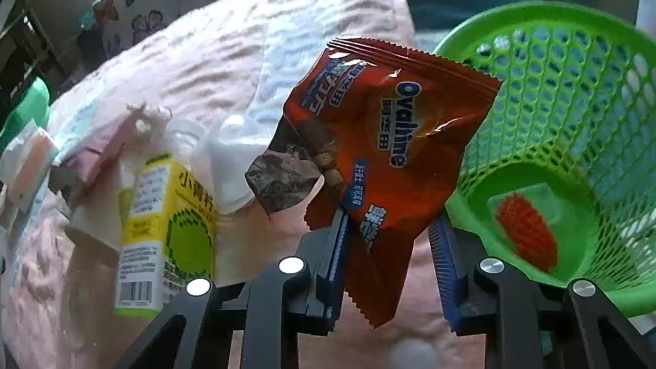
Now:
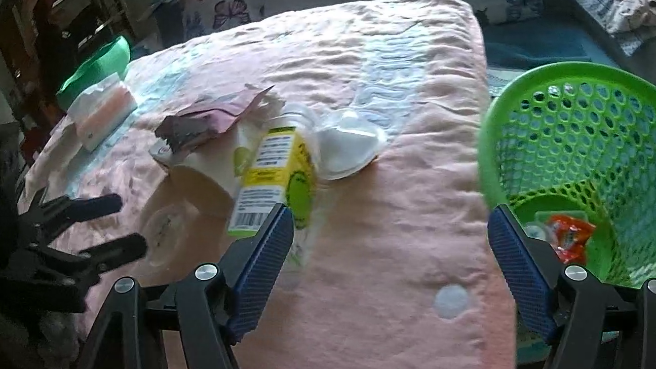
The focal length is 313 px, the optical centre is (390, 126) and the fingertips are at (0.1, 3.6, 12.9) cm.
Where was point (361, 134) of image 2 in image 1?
[251, 143]
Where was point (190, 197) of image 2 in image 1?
[95, 258]
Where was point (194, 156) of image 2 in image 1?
[79, 211]
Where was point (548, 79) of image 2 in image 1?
[489, 30]
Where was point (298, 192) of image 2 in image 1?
[187, 239]
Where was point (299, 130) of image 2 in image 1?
[180, 154]
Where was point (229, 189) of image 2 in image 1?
[117, 247]
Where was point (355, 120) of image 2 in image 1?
[241, 127]
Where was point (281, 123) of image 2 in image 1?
[160, 149]
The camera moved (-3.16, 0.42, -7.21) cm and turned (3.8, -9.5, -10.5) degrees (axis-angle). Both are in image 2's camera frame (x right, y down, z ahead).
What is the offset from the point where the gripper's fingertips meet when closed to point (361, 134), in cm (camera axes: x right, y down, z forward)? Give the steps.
In image 1: (251, 143)
Lens distortion: too large to triangulate
Depth ~ 26.5 cm
Right of the camera = (x - centre x) * depth / focal length = (361 - 390) * 26.5 / 313 = -2.5 cm
Down from the camera = (y - centre y) * depth / focal length = (134 - 126) * 26.5 / 313 = 0.7 cm
Offset = (right, down, depth) - fingertips = (-2.5, 0.7, 26.5) - (0.1, 3.6, 12.9) = (-2.6, -2.9, 13.6) cm
Between the fingers? no
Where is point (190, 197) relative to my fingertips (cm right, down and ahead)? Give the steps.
In image 1: (95, 258)
Lens distortion: too large to triangulate
Depth ~ 24.6 cm
Right of the camera ~ -19.0 cm
Down from the camera ~ 6.8 cm
Offset = (right, down, depth) - fingertips = (-19.0, 6.8, 24.6) - (0.1, 3.6, 12.9) = (-19.1, 3.2, 11.7) cm
Between the fingers? no
